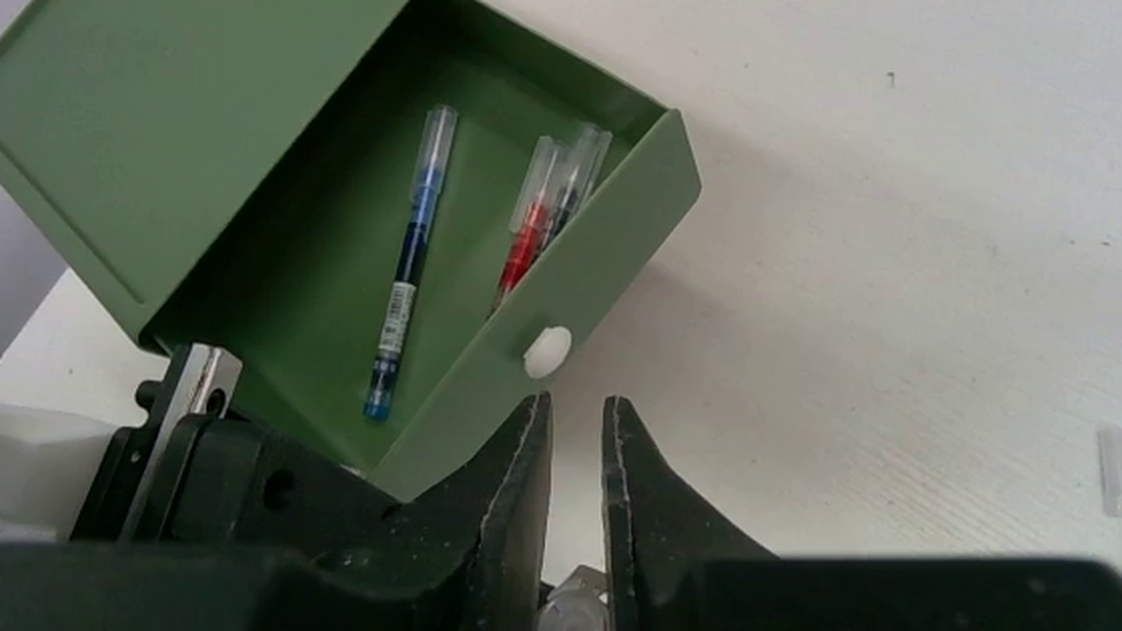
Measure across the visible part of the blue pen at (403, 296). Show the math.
Physical size ~ 14.2 cm
Endpoints: (377, 420), (444, 106)
Size in the image = sqrt((444 - 377)**2 + (420 - 106)**2) = 321 px
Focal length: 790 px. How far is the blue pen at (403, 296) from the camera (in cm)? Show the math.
Depth = focal length * physical size / size in the image = 790 * 14.2 / 321 = 34.9 cm
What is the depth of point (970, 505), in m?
0.383
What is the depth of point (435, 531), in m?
0.083
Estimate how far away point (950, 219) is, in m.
0.429
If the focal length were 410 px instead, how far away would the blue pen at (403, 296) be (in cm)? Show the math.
Depth = focal length * physical size / size in the image = 410 * 14.2 / 321 = 18.1 cm
